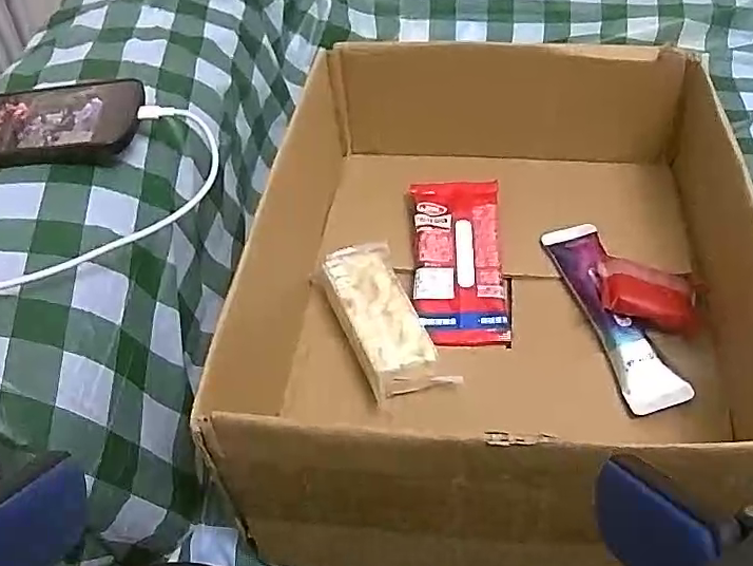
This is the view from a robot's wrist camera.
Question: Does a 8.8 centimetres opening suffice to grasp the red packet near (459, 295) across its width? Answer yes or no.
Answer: Yes

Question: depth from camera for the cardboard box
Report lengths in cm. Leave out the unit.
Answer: 33

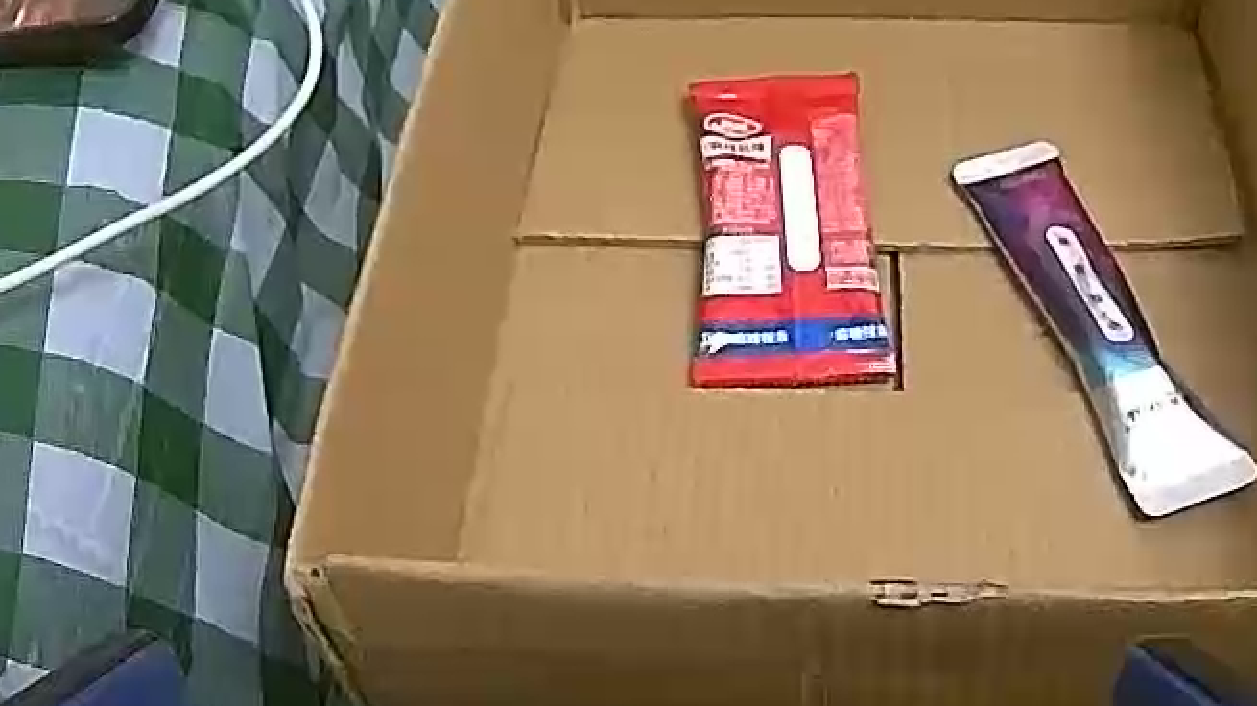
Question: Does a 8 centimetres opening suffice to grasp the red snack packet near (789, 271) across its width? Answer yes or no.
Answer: Yes

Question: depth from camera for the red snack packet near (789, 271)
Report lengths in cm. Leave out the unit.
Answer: 47

